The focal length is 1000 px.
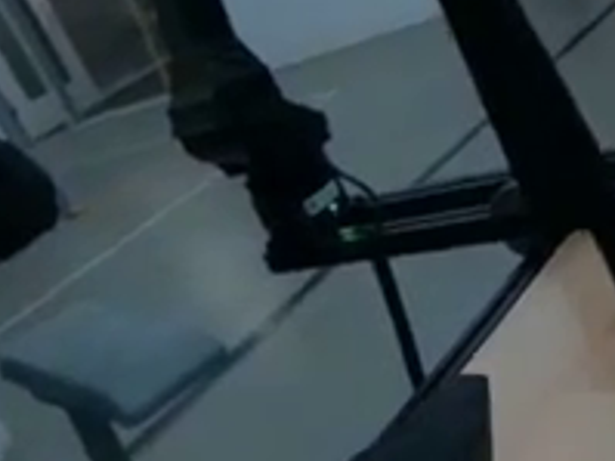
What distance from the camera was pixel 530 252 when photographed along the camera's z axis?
619 millimetres

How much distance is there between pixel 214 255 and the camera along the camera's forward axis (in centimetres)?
368.8

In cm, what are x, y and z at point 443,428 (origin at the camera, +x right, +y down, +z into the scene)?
(1.2, 1.8, 8.8)

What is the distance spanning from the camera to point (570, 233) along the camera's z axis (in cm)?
61.2

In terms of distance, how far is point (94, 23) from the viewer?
511.0 centimetres

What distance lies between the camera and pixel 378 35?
17.173ft

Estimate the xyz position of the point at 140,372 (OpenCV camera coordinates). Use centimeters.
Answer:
(-11.8, 10.5, 77.4)

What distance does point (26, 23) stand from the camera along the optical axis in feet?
16.71

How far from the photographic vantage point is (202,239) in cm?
395.5

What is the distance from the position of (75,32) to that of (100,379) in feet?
14.91

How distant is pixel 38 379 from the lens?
0.86 m

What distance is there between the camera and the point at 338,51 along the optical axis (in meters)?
5.29

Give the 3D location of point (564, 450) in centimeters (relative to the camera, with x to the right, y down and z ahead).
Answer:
(11.0, 9.5, 42.0)
